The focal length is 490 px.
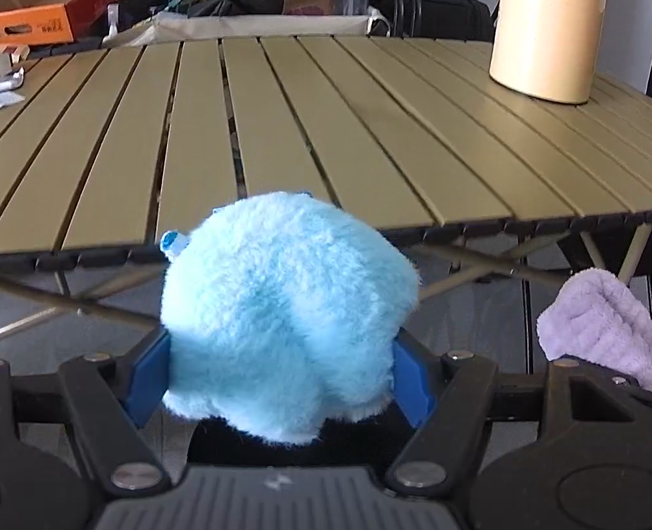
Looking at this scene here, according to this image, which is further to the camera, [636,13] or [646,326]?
[636,13]

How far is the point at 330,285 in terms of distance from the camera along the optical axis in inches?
5.28

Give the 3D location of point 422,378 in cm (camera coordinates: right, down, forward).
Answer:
(2.3, 2.6, 10.9)

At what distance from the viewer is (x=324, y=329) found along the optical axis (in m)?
0.132

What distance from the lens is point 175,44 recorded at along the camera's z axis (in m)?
0.672

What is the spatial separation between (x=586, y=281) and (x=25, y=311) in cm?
100.5

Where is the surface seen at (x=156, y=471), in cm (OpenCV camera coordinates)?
(-2.3, 3.0, 6.2)

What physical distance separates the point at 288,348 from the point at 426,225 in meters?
0.197

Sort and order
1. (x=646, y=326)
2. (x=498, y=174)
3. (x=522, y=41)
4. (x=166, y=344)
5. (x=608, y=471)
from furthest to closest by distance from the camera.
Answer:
(x=522, y=41) → (x=498, y=174) → (x=646, y=326) → (x=166, y=344) → (x=608, y=471)

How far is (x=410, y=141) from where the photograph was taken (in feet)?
1.344

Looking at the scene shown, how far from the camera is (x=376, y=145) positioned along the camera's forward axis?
396mm

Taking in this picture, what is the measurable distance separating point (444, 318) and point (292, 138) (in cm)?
65.0

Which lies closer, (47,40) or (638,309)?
(638,309)

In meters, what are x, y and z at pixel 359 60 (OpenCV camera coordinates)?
(0.049, -0.277, 0.619)

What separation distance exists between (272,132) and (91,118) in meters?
0.192

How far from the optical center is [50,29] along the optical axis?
2.127 feet

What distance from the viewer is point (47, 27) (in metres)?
0.646

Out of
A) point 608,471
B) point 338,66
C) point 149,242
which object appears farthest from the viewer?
point 338,66

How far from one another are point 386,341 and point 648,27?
2.821 m

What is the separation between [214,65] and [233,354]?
542 mm

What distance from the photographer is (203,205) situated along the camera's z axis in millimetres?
312

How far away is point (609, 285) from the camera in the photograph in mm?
222

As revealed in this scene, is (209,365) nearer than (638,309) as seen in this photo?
Yes
